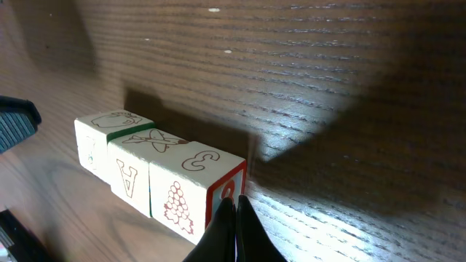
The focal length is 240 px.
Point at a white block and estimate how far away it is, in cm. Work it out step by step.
Position in the image: (149, 145)
Endpoints: (120, 197), (155, 128)
Size in pixels = sqrt((155 - 120)^2 + (197 - 128)^2) = 77 px
Real size: about 3.8 cm
Distance from the camera = focal length * real size / size in pixels = 240 * 3.8 / 77 = 11.8 cm
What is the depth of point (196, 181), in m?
0.086
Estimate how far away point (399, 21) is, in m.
0.066
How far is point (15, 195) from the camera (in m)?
0.358
